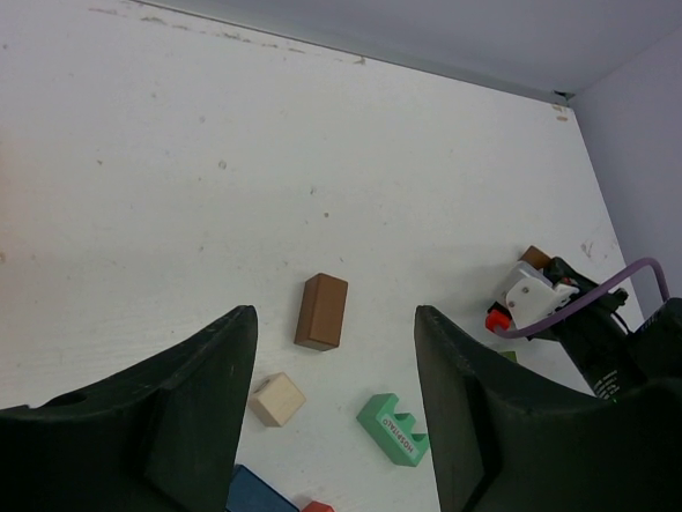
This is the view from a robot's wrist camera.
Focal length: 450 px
**Question:** I want to know how far the surface at [465, 291] is from the camera. Use cm.
**Answer:** 51.4 cm

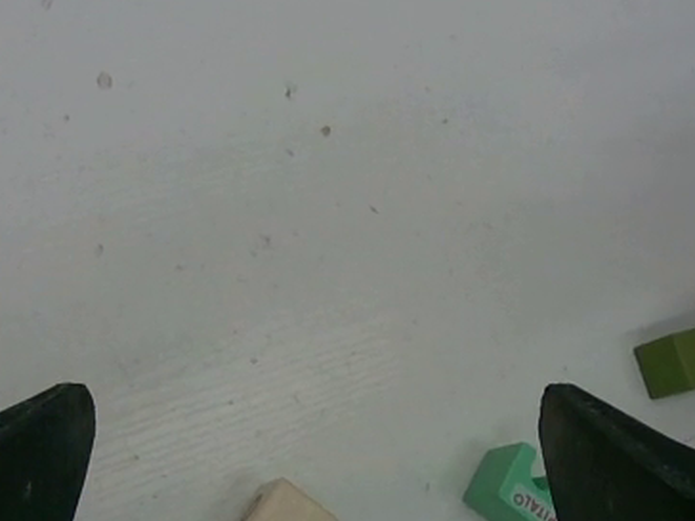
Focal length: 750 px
**Question:** I want to know how far the surface at [126, 128] is from the camera. Use cm.
**Answer:** 34.9 cm

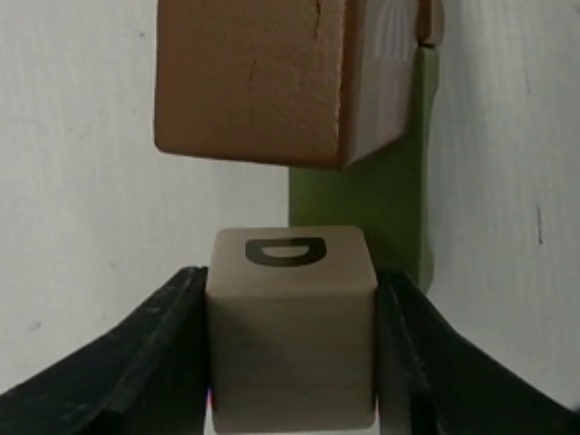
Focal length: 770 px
**Question:** I want to know how far the surface at [161, 303] is from the camera. Use cm.
**Answer:** 12.1 cm

